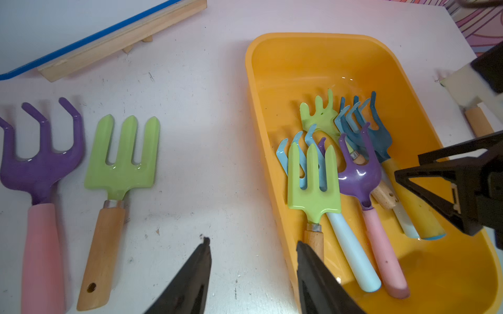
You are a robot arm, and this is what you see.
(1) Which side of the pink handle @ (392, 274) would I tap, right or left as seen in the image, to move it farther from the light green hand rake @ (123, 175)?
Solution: left
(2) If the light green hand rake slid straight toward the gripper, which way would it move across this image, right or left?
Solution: right
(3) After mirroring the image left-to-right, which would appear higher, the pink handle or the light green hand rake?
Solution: the light green hand rake
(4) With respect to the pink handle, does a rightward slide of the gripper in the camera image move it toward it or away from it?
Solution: toward it
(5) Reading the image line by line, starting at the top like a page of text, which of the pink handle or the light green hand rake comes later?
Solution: the pink handle
